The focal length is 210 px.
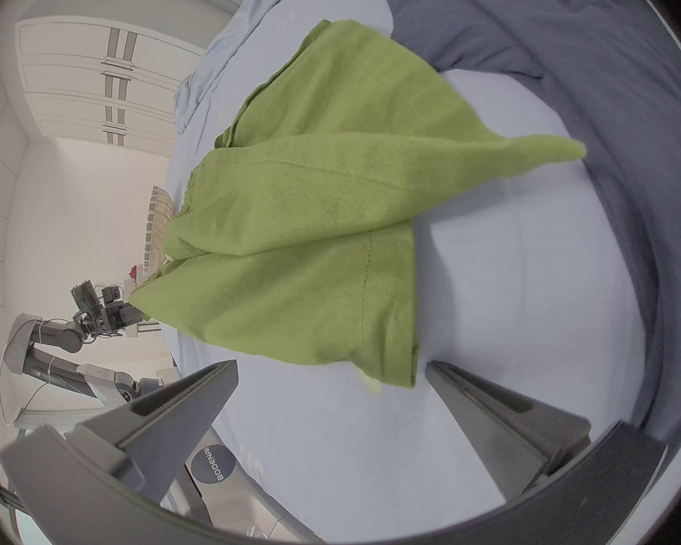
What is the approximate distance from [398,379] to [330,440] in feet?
0.24

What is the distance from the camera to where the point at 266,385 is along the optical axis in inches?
6.10

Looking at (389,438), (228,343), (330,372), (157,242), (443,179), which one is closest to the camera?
(443,179)

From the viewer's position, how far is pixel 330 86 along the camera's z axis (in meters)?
0.11

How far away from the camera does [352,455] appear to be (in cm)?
10.1

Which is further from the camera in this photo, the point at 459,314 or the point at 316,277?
the point at 316,277

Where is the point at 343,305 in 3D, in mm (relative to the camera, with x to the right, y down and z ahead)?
(1, 16, 99)

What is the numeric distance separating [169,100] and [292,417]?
6.362 ft

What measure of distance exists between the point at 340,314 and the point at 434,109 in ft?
0.35

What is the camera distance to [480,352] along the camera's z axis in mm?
69

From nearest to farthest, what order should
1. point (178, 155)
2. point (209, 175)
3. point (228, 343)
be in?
point (228, 343) → point (209, 175) → point (178, 155)

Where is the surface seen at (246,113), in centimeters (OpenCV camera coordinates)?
(-8.8, -15.2, 15.6)

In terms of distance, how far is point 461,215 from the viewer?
0.246 feet

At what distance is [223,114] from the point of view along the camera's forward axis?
28.5 centimetres

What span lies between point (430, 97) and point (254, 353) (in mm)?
190

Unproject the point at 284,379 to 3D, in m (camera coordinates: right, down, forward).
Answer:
(-0.040, 0.079, 0.140)

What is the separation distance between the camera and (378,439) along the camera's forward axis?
0.09m

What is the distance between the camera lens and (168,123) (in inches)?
44.49

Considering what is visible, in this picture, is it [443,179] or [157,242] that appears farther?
[157,242]

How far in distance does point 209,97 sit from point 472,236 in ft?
2.44

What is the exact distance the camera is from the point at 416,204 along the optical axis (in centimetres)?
7.2

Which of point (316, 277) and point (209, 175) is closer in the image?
point (316, 277)

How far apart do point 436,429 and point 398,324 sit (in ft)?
0.17
